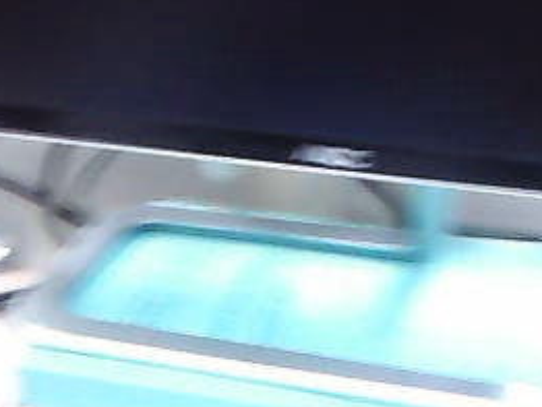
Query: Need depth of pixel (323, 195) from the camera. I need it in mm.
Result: 559 mm
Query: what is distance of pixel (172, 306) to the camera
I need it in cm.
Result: 46 cm
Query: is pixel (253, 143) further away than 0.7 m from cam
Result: no
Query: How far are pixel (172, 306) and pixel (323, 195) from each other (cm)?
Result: 14 cm
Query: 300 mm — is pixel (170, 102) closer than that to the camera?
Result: no
